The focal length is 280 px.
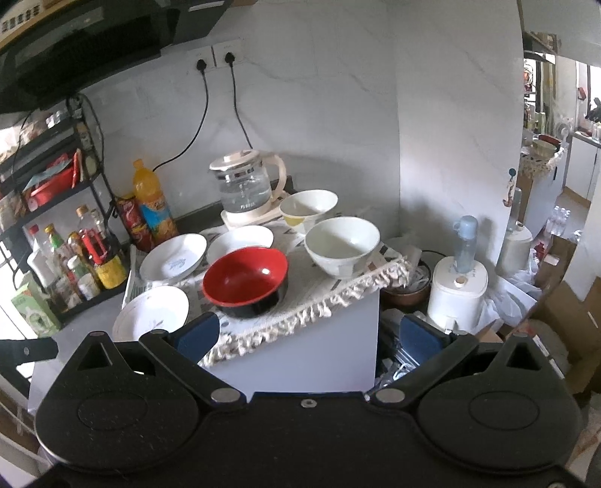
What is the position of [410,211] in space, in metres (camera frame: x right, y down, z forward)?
(0.487, -0.183, 1.285)

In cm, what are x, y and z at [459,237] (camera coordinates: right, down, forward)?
(47.1, -3.7, 78.9)

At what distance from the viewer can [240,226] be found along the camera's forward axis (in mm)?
767

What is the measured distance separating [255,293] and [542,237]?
77.62 inches

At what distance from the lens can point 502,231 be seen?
2.794ft

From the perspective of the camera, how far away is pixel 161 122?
67.6cm

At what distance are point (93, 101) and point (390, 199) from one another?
1.27m

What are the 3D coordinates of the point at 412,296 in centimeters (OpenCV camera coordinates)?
(38.2, 17.8, 98.4)

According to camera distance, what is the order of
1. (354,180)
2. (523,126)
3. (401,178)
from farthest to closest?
(401,178)
(354,180)
(523,126)

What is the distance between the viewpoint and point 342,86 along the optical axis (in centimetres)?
89.8

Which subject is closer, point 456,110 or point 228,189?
point 228,189

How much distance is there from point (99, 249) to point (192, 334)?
2.247 feet

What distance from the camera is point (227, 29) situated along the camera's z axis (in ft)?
2.04

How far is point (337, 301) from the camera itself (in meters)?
0.55

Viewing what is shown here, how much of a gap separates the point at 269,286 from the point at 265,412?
0.49m

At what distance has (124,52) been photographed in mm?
455

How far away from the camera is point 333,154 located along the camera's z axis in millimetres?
1024

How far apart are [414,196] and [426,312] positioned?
549 millimetres

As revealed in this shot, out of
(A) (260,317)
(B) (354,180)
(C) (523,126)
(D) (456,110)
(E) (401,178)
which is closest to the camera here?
(A) (260,317)

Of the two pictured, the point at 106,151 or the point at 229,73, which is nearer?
the point at 106,151

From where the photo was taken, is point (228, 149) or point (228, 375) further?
point (228, 149)

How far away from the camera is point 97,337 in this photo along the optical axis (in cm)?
7.0

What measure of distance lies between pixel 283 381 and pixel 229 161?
60.5 cm
